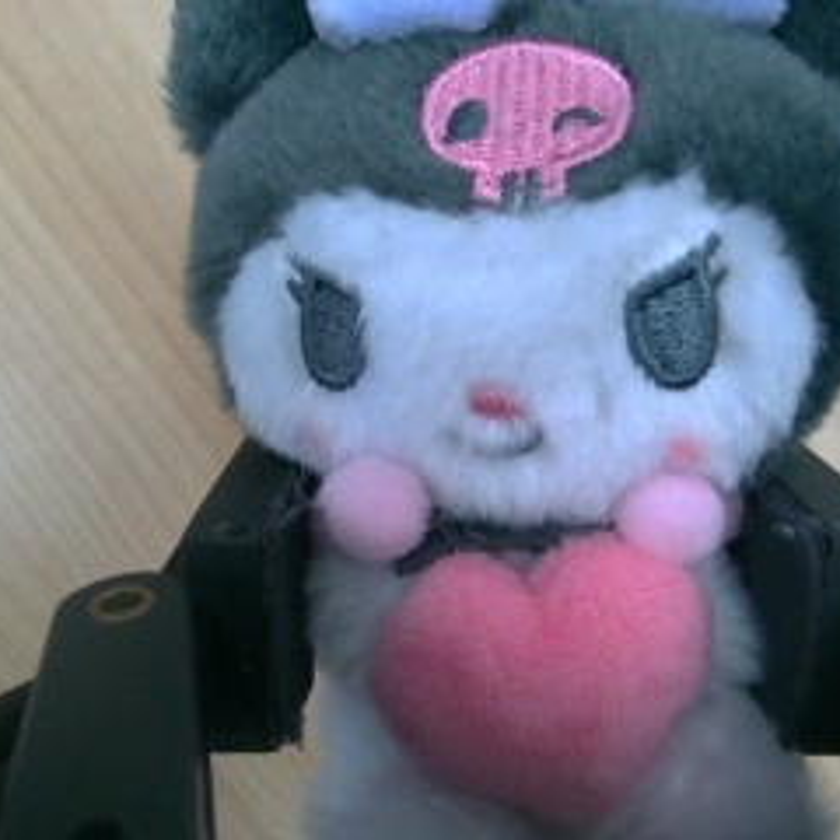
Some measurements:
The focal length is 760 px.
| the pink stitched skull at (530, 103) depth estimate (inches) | 2.7 |
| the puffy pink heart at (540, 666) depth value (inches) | 2.8 |
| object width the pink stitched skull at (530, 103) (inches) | 0.6 |
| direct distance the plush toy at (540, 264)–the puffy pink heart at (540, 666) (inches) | 1.5 |
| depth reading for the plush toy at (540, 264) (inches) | 2.8 |
